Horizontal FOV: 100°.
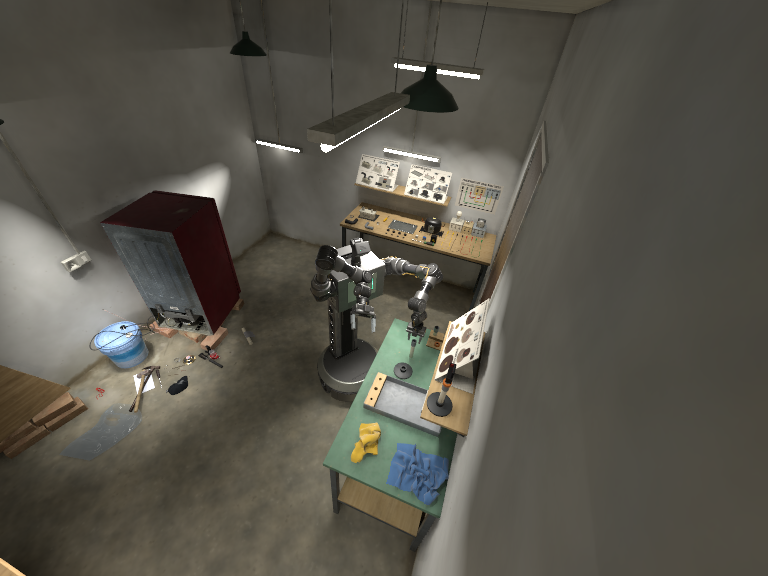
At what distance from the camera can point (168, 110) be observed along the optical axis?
2736mm

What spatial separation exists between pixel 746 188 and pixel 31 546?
3.269m

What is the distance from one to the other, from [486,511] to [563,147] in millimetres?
1237

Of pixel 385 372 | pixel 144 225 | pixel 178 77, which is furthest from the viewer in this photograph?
pixel 178 77

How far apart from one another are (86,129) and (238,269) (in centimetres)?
191.0

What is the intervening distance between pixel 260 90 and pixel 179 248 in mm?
2063

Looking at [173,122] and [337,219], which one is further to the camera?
[337,219]

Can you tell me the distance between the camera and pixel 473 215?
133.22 inches

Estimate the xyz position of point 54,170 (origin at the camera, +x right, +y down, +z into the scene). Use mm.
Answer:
(-2202, -785, 2142)

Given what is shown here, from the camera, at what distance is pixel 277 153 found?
12.410 ft

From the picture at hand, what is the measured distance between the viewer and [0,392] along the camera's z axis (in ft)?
6.892

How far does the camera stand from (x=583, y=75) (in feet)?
4.115

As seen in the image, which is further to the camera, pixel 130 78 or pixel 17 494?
pixel 130 78

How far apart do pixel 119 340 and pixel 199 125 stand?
6.768 ft

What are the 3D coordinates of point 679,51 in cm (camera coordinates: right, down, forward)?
(46.1, -36.9, 50.0)

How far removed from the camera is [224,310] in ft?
10.373

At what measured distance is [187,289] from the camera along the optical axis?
266.3 centimetres

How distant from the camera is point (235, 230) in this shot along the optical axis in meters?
3.907

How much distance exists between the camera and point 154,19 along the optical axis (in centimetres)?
244.1

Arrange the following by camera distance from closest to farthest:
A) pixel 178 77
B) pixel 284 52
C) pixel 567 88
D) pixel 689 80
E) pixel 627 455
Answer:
pixel 627 455 → pixel 689 80 → pixel 567 88 → pixel 178 77 → pixel 284 52

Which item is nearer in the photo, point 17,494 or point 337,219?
point 17,494

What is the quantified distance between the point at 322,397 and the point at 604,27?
2.759 metres

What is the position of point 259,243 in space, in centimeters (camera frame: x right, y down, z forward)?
(-169.2, -60.5, 435.7)
